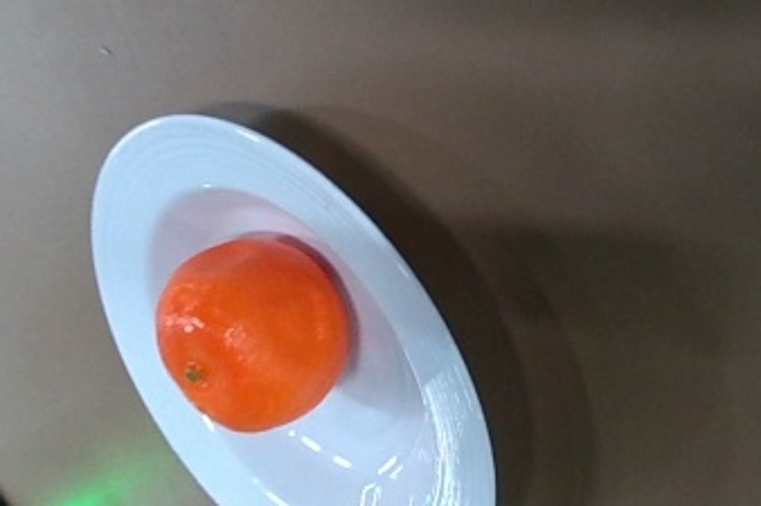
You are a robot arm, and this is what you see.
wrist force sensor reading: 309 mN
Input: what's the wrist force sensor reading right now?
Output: the wrist force sensor reads 309 mN.
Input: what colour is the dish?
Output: it's white.
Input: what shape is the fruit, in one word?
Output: round
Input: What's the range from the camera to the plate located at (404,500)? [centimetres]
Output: 34.7
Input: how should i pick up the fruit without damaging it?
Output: grip it gently around its sides so you don't squash it or break the skin.
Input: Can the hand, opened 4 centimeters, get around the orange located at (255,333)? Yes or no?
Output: No
